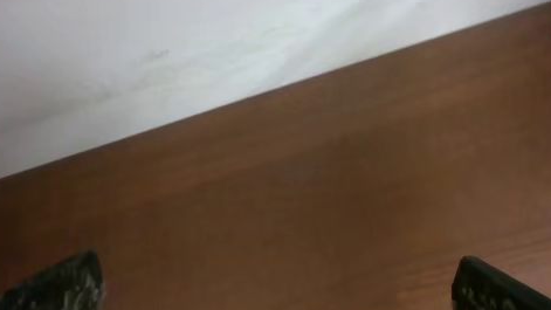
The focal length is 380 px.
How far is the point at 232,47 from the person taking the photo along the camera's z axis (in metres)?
0.636

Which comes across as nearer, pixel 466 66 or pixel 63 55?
pixel 63 55

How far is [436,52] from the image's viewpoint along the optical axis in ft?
2.331

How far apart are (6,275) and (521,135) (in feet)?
2.995

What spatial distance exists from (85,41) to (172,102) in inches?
7.62

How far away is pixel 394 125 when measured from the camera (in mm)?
657

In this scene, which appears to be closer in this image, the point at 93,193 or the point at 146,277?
the point at 146,277

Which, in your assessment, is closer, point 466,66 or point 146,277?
point 146,277

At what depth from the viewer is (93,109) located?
68.7cm

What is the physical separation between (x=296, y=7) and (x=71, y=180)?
542 millimetres

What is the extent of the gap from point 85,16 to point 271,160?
362 mm

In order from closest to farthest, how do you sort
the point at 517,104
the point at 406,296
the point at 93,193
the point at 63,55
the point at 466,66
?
the point at 406,296
the point at 63,55
the point at 517,104
the point at 466,66
the point at 93,193

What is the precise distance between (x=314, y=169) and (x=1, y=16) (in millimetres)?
500

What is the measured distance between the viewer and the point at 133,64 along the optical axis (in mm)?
621

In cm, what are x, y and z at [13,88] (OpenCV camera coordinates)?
(-41.7, -10.7, 60.6)

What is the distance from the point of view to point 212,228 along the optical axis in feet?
2.108

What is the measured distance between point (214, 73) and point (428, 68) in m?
0.397

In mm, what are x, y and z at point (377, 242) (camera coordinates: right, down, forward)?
(154, 132, 573)

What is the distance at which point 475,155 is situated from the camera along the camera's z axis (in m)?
0.602

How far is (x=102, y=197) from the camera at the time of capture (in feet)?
2.364

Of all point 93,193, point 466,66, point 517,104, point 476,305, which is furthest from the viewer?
point 93,193

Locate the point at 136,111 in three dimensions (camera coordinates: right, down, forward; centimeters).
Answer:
(-26.1, -8.2, 71.7)

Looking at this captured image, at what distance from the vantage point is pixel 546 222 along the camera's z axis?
0.533 m
